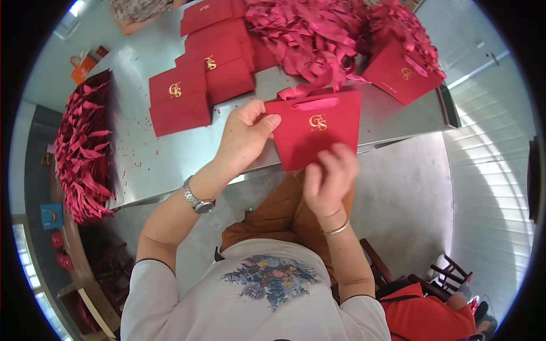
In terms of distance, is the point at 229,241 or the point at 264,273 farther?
the point at 229,241

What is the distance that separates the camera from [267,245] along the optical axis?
368mm

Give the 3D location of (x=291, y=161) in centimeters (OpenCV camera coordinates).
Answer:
(2.8, -3.2, 30.3)

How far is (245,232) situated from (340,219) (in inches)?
9.61

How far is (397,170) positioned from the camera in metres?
1.096

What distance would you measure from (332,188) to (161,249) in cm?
28.8

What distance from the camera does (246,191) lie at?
1071mm

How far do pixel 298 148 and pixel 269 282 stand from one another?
23.4 centimetres

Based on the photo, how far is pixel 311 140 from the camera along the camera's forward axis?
275 mm

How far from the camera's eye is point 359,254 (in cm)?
29.3

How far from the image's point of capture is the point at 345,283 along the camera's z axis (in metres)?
0.294

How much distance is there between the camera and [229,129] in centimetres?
21.2

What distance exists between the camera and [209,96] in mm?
288

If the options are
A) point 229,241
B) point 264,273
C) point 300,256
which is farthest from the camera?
point 229,241

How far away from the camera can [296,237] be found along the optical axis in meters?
0.429

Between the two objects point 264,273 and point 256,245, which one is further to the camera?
point 256,245

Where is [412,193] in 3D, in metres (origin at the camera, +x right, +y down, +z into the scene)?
(1.167, 0.118, 1.150)

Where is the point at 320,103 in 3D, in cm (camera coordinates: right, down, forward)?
(6.1, -10.4, 21.7)

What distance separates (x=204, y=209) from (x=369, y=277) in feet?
1.127

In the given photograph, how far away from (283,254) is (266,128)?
25.8 centimetres

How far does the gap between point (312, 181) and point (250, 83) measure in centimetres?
21.5

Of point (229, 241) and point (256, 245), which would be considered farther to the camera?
point (229, 241)

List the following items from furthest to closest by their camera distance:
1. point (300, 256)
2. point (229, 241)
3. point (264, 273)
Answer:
point (229, 241) > point (300, 256) > point (264, 273)
